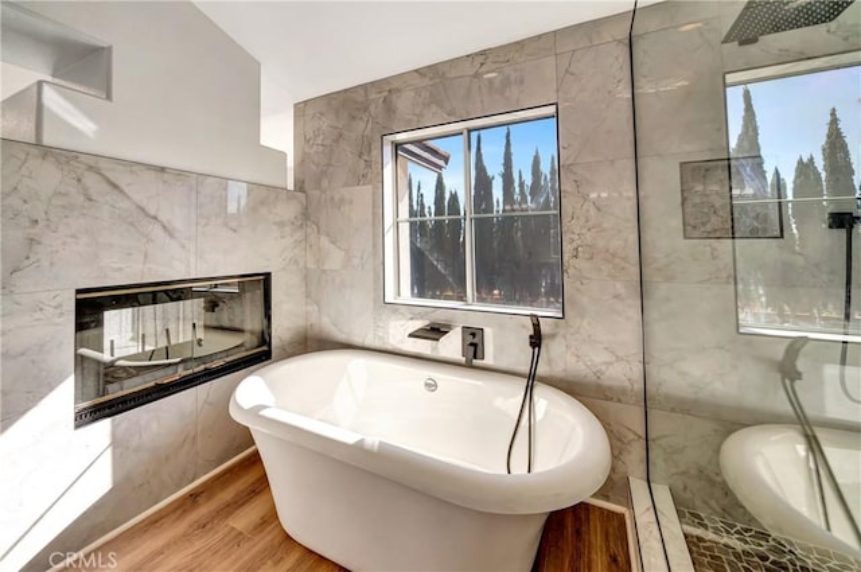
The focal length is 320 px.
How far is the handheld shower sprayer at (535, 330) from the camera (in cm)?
162.5
